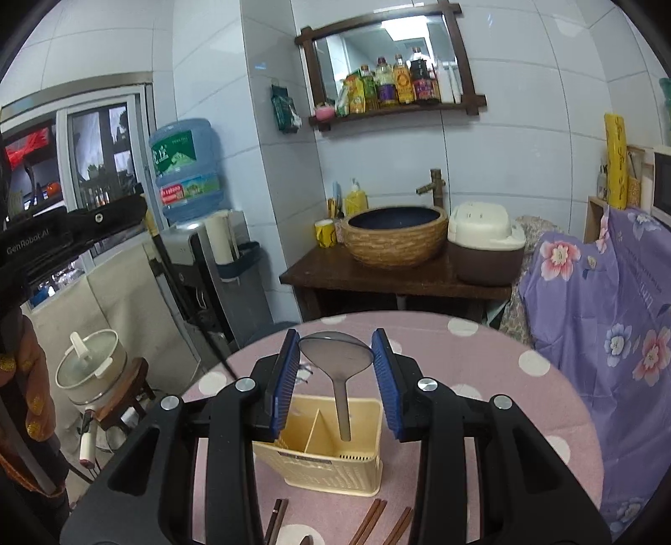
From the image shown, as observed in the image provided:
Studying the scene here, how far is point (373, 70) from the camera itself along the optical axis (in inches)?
32.92

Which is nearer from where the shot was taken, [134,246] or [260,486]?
[260,486]

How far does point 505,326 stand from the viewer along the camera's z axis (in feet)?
2.08

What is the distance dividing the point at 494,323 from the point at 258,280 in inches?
36.58

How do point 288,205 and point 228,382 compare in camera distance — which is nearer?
point 228,382

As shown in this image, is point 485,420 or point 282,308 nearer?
point 485,420

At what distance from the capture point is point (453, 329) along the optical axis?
0.51 meters

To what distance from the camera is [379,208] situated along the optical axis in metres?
1.04

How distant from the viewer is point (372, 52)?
82.0cm

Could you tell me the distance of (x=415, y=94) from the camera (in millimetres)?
774

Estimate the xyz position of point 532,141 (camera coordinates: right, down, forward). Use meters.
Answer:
(0.796, -0.522, 0.720)

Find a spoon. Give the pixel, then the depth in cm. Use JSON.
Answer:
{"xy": [338, 361], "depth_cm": 11.7}

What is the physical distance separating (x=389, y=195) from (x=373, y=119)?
35.2 centimetres

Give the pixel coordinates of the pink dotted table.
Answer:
(545, 403)

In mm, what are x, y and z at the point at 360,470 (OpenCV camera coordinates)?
(22, 183, 184)

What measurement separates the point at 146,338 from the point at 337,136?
4.089ft

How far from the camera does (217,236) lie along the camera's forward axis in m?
0.78

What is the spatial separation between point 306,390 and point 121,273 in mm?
900

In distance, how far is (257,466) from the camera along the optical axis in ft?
0.97
